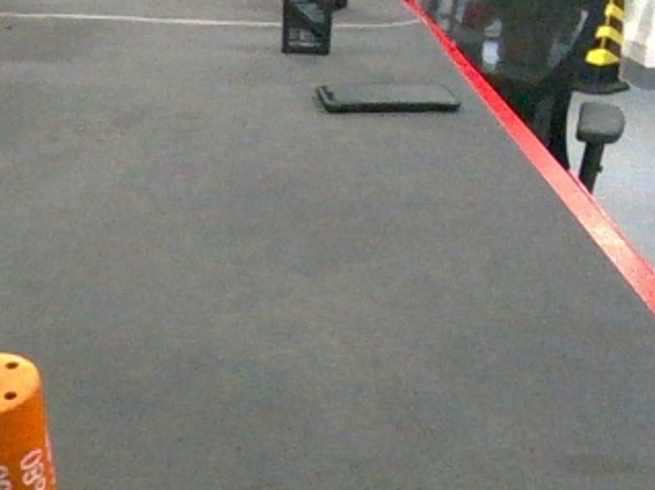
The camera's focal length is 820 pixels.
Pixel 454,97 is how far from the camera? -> Pixel 454,97 sits about 105.7 cm away.
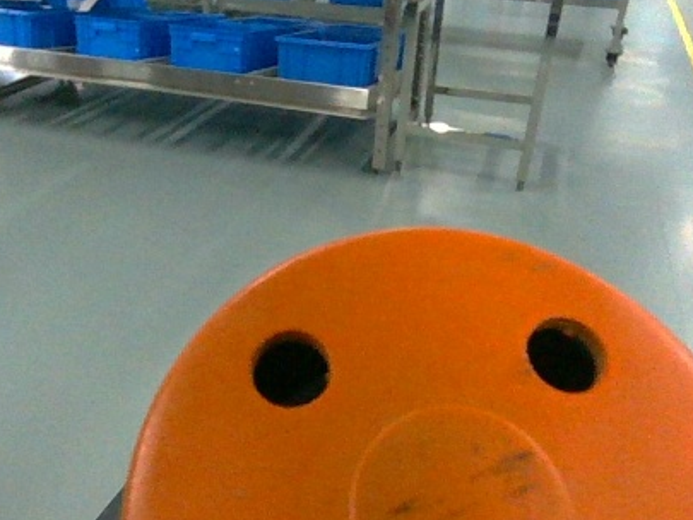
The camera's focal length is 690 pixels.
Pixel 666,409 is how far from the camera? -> Pixel 666,409 sits about 7.9 cm away.
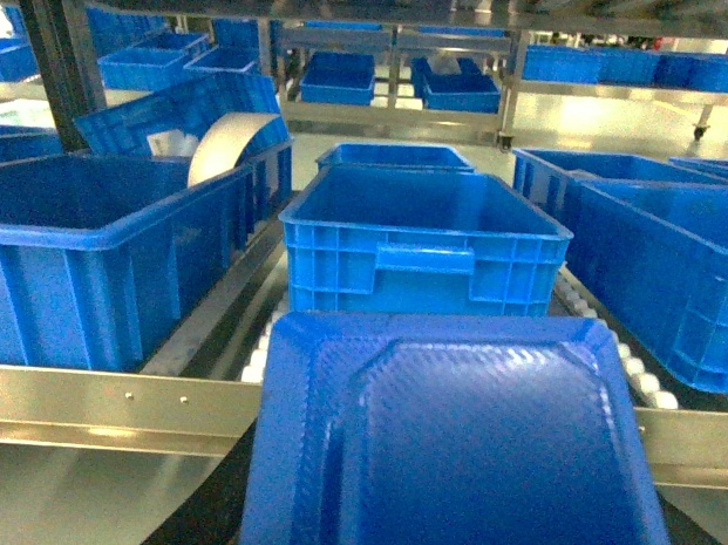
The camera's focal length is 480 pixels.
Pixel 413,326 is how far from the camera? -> Pixel 413,326 sits about 8.0 cm away.
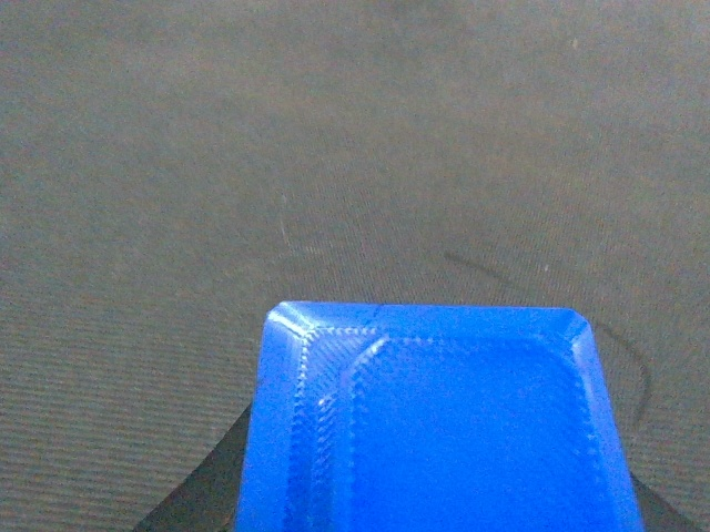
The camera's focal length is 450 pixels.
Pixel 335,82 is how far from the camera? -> Pixel 335,82 sits about 30.6 cm away.
